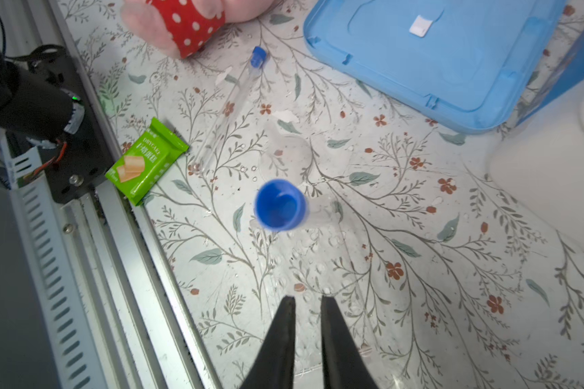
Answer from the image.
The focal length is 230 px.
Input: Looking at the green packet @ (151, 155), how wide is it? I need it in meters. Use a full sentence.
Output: The estimated width of the green packet @ (151, 155) is 0.05 m.
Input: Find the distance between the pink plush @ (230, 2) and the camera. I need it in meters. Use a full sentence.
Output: The pink plush @ (230, 2) appears at a camera distance of 0.25 m.
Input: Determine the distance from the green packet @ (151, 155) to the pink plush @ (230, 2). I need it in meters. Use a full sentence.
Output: The distance from the green packet @ (151, 155) to the pink plush @ (230, 2) is 0.18 m.
